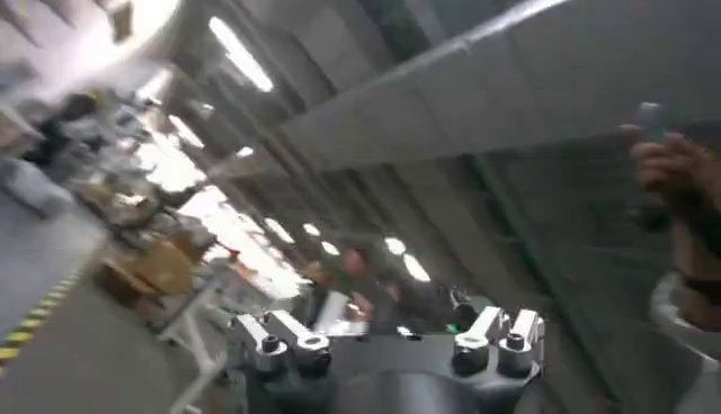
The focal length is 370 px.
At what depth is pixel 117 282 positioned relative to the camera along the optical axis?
334.9 cm
